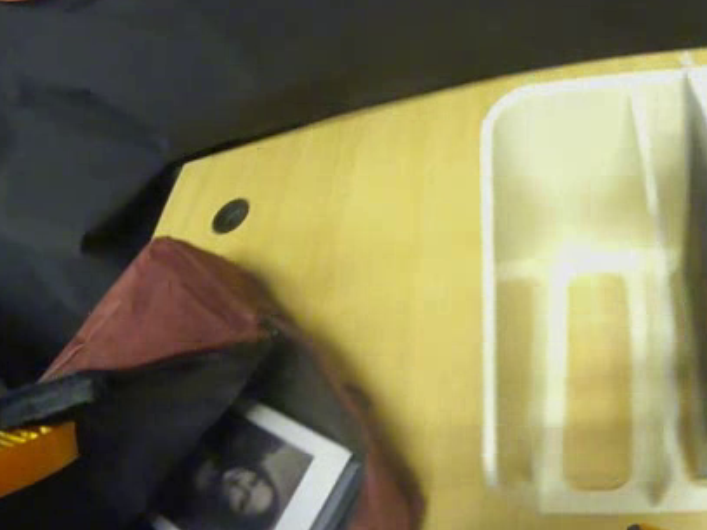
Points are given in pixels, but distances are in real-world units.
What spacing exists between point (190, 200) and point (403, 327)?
1.378ft

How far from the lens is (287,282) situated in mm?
571

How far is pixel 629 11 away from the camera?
0.442m

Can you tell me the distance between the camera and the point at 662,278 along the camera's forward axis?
36.9 centimetres

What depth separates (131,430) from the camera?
319mm

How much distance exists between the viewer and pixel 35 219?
678 mm

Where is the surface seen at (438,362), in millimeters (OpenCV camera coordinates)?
(67, 88, 436)

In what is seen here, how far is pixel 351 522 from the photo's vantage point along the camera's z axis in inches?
13.74

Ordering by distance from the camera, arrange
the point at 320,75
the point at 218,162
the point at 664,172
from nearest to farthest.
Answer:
1. the point at 664,172
2. the point at 320,75
3. the point at 218,162

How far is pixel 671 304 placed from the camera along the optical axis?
1.171 ft

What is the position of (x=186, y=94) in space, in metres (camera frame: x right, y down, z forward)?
(-0.205, -0.231, 0.624)

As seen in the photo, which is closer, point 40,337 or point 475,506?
point 475,506

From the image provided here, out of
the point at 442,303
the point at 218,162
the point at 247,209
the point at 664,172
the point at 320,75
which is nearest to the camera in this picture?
the point at 664,172

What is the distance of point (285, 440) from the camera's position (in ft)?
1.341

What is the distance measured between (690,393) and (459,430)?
6.80 inches

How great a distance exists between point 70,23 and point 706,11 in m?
0.653

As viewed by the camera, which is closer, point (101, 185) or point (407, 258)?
point (407, 258)

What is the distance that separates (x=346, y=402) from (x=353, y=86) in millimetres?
395

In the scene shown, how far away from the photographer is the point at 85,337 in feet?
1.695

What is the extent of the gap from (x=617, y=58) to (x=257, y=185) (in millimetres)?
454

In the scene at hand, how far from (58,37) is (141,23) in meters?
0.119

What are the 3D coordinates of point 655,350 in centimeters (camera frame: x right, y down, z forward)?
(21.1, 6.6, 34.7)

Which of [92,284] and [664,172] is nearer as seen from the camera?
[664,172]
